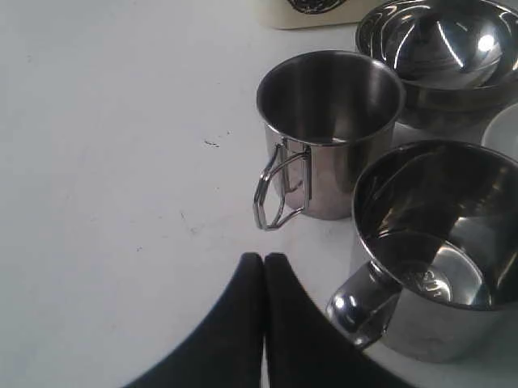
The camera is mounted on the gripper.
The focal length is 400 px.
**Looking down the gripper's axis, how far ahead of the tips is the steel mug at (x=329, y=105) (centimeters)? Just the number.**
18.0

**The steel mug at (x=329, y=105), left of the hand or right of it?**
right

